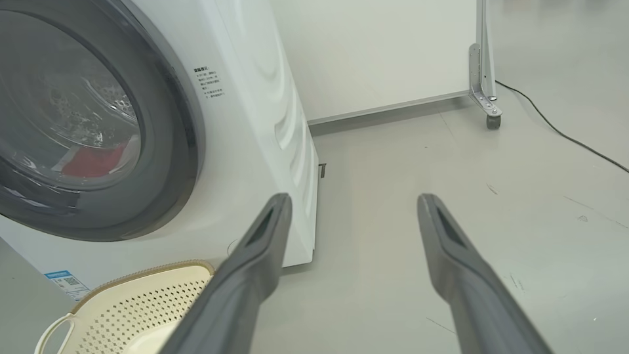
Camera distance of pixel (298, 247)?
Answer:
64.1 centimeters
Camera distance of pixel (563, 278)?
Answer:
52.6 centimeters
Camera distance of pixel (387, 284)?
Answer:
61.0 centimeters
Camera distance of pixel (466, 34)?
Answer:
91.5 centimeters
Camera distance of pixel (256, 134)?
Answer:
49.6 centimeters
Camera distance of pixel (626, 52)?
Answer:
111.0 centimeters
